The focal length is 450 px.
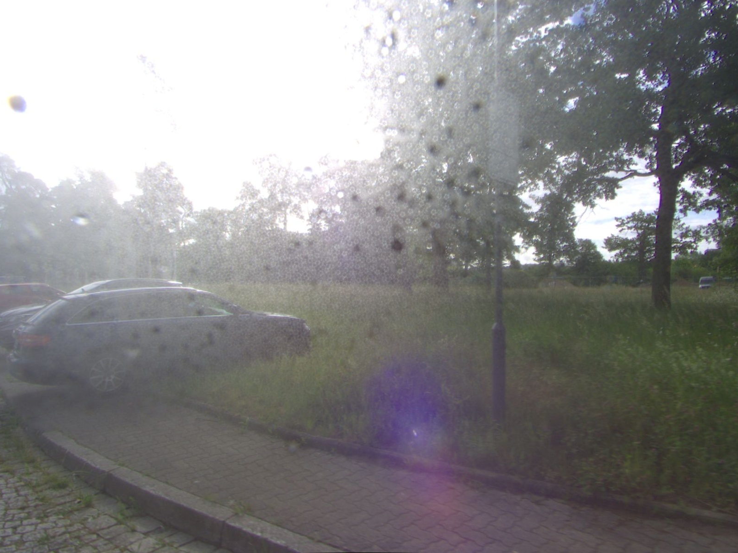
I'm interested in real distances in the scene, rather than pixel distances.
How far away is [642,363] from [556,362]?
2.70 ft

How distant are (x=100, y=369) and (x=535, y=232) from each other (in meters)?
16.6

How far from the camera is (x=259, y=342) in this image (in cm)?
761

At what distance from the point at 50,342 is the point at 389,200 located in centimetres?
2412

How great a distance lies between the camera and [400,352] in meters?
5.65

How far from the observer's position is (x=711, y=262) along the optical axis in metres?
39.2

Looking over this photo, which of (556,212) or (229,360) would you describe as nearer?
(229,360)

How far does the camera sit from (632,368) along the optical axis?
4.47m

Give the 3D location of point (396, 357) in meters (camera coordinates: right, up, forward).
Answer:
(0.34, -0.95, 5.50)

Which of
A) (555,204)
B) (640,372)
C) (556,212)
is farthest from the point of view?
(556,212)

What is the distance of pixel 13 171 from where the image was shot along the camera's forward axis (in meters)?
53.1

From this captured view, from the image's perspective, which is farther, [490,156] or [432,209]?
[432,209]

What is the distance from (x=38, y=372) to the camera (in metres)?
5.61

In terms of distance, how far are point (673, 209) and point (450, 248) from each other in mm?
18943

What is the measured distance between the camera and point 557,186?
16711 millimetres

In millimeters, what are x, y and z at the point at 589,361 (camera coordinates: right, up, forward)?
(2404, -900, 4984)

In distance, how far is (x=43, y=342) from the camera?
5825 mm

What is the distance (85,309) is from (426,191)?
26422 mm

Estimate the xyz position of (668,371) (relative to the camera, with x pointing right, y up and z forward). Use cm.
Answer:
(286, -87, 438)

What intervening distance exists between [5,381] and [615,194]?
21.6 m

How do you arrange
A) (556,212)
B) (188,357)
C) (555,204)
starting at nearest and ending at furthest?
(188,357)
(555,204)
(556,212)

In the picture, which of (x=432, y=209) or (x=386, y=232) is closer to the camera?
(x=386, y=232)

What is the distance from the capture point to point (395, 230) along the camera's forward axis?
28.1m
